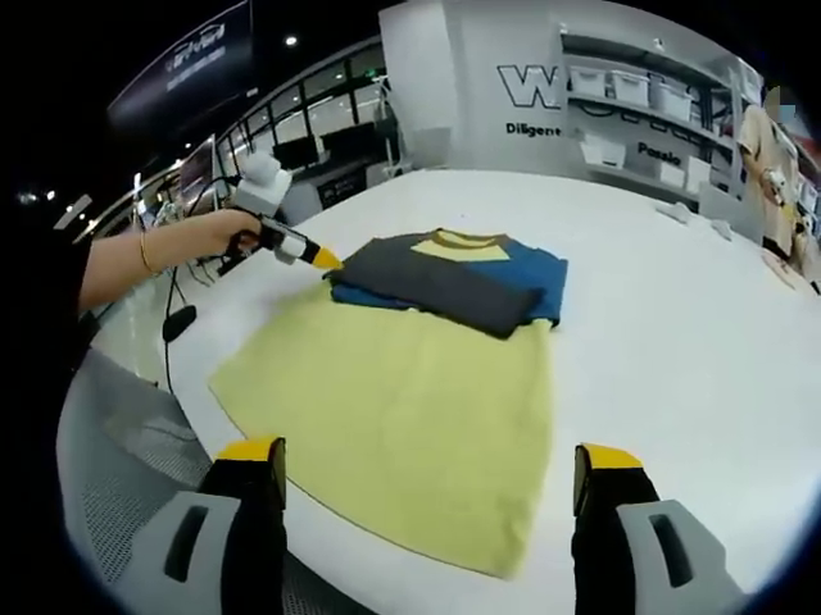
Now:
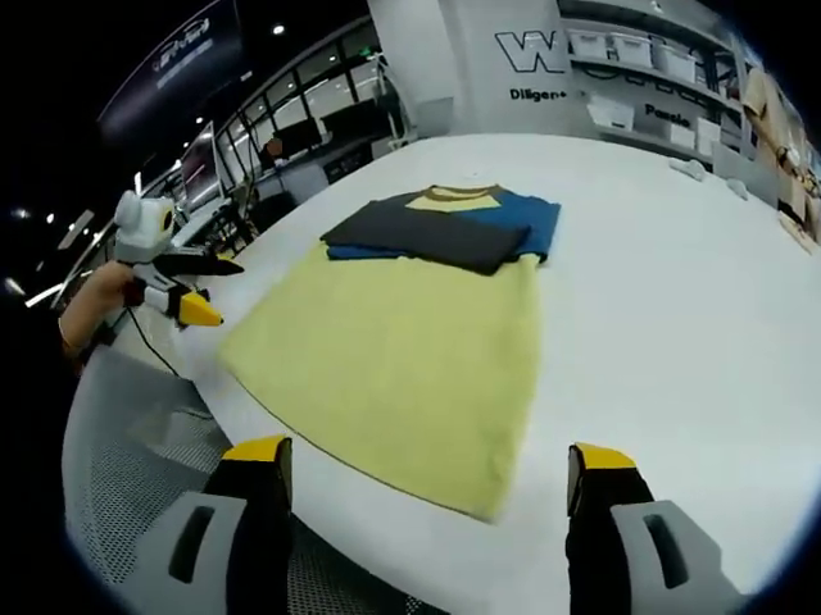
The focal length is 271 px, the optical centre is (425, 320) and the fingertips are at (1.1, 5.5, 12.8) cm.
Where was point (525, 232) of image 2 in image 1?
[537, 294]
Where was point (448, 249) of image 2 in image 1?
[461, 306]
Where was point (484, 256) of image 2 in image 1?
[498, 319]
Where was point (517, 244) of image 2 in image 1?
[531, 307]
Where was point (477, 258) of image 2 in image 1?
[492, 319]
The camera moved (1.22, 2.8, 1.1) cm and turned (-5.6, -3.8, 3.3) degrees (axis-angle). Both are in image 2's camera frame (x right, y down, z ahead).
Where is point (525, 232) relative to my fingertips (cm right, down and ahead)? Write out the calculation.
In image 1: (537, 294)
Lens distortion: too large to triangulate
Depth by eye ≈ 28.5 cm
Right of the camera ≈ 11.5 cm
Down from the camera ≈ -10.1 cm
From the fingertips = (right, down, depth) - fingertips = (11.5, -10.1, 28.5) - (1.1, 5.5, 12.8) = (10.4, -15.6, 15.7) cm
Between the fingers? no
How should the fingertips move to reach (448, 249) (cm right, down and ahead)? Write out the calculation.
In image 1: (461, 306)
Lens distortion: too large to triangulate
Depth by eye ≈ 29.9 cm
Right of the camera ≈ 2.6 cm
Down from the camera ≈ -8.1 cm
From the fingertips = (right, down, depth) - fingertips = (2.6, -8.1, 29.9) - (1.1, 5.5, 12.8) = (1.5, -13.6, 17.1) cm
Between the fingers? no
